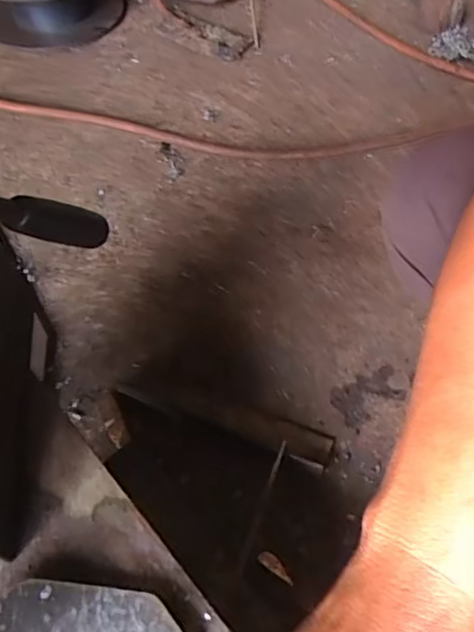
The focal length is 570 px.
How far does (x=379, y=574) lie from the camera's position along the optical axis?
23.9 centimetres

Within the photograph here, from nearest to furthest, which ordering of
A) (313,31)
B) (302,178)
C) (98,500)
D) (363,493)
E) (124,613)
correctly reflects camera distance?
(124,613)
(98,500)
(363,493)
(302,178)
(313,31)

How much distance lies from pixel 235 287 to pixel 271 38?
55.5 centimetres

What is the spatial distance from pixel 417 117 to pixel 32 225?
0.751 metres

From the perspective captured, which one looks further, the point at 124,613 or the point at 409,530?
the point at 124,613

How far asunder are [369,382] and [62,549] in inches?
14.75

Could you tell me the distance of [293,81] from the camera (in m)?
0.933

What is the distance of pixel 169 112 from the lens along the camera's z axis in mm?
899

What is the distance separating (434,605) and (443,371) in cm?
9.4

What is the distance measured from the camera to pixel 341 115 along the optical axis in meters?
0.904

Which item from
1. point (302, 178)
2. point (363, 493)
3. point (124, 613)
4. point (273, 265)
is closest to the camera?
point (124, 613)

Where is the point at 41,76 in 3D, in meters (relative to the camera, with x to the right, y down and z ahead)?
(-0.332, -0.407, 0.953)

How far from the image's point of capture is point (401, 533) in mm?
240

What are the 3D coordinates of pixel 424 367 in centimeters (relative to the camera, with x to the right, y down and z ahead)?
(9.1, 2.5, 27.5)

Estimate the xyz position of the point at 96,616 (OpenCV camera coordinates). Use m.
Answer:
(-0.082, 0.176, 0.360)

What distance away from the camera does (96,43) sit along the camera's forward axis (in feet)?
3.334

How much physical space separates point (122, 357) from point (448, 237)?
16.77 inches

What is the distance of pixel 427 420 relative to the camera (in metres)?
0.255

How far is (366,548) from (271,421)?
376 millimetres

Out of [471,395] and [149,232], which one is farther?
[149,232]

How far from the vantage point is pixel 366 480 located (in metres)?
0.596

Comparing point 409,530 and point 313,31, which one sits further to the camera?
point 313,31

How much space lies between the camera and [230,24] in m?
1.007
